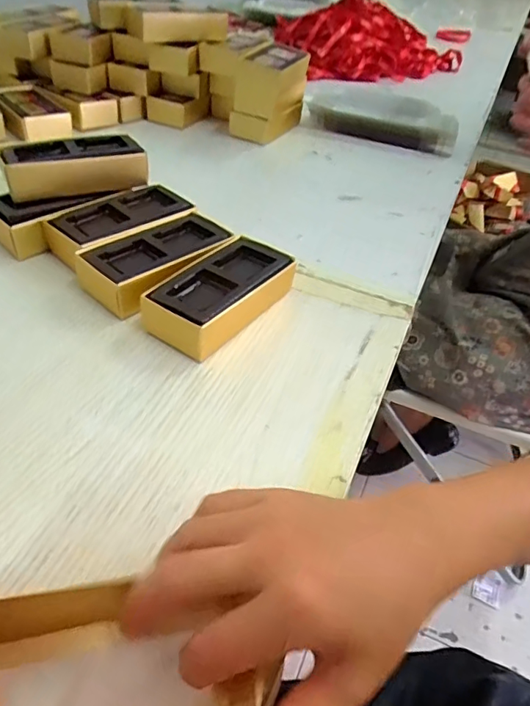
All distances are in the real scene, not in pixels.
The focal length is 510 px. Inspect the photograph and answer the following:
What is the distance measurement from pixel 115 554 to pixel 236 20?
130.3 centimetres

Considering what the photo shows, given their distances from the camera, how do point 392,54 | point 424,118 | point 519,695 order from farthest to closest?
point 392,54 > point 424,118 > point 519,695

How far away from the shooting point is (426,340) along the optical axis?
0.747 meters

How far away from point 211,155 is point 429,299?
0.372 m

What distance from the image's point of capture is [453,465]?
1.243 m

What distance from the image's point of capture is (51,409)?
0.318m

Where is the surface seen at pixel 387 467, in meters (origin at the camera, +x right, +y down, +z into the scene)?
(0.260, 0.241, 1.082)

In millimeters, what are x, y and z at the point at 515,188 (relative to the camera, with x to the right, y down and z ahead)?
(712, -466, 1455)

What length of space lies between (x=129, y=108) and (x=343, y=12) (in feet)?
1.895

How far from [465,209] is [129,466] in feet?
4.176

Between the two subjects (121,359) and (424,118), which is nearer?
(121,359)

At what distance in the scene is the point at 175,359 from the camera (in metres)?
0.354

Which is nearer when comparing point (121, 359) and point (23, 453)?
point (23, 453)

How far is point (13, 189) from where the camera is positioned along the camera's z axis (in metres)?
0.416

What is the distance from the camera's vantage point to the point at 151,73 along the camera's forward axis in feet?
2.146

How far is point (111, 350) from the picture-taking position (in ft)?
1.176

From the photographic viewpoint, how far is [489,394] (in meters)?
0.723

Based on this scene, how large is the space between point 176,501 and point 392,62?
40.19 inches

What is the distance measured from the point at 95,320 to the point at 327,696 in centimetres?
28.6

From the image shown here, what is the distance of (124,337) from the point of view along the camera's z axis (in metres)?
0.369

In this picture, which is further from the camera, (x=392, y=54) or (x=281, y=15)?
(x=281, y=15)

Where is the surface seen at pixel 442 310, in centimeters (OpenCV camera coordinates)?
(26.0, -6.2, 75.1)

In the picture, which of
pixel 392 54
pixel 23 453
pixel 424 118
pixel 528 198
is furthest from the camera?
pixel 528 198
